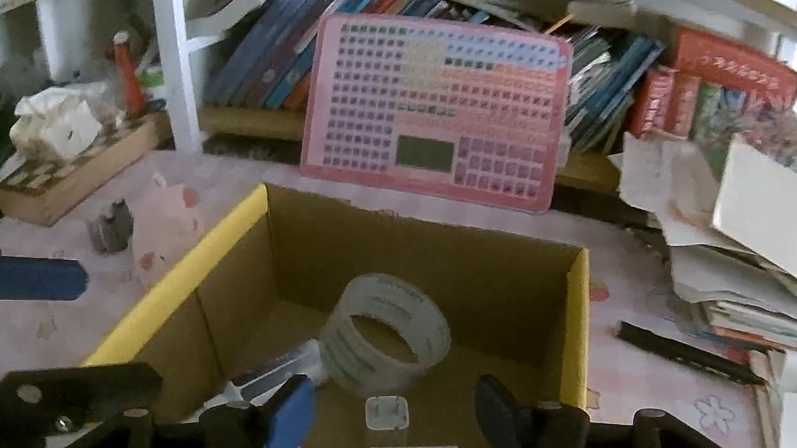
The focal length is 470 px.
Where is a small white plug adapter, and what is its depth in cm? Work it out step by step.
Location: (388, 412)
Endpoints: (365, 413), (409, 413)
Size in pixels = 409 - 365 = 44 px
Real size ≈ 2.8 cm
Depth = focal length * real size / size in pixels = 470 * 2.8 / 44 = 29.9 cm
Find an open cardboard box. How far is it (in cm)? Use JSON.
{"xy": [578, 333], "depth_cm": 22.8}
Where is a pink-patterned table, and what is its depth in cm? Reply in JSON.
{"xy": [657, 388], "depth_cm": 33.1}
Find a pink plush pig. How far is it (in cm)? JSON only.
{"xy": [164, 222], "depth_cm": 38.6}
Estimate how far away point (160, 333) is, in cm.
24.7
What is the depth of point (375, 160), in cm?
55.2
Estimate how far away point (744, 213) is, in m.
0.33
